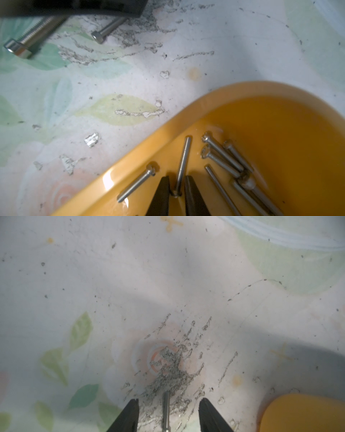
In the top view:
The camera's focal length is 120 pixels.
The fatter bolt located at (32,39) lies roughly 156 mm from the fingertips.
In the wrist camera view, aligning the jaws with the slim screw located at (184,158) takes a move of 7 mm right and 13 mm up.
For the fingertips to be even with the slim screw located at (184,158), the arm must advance 9 mm.
